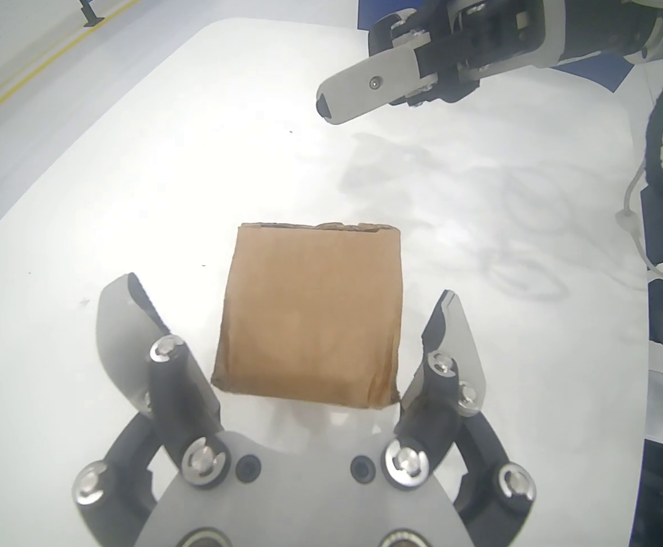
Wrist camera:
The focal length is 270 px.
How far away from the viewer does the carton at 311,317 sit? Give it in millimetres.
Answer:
117 mm.
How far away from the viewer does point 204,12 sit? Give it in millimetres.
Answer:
1846 mm.
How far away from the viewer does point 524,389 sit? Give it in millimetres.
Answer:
177 mm.
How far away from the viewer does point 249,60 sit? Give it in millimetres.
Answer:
351 mm.
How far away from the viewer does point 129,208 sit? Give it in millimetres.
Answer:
259 mm.
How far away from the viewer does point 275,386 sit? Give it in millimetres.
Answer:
108 mm.
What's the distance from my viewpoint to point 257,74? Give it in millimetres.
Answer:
337 mm.
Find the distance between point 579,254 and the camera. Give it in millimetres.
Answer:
220 mm.
